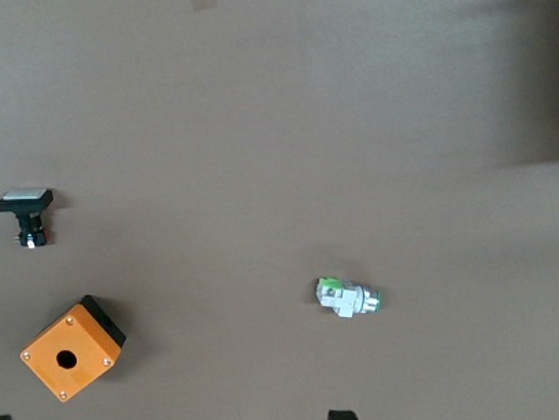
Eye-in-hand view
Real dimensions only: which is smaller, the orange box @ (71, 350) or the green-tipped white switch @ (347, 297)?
the green-tipped white switch
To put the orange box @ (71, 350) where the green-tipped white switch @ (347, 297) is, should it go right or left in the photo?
right
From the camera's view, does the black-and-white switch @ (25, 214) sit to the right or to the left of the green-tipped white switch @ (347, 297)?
left
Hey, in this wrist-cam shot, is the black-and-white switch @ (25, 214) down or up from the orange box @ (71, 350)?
up
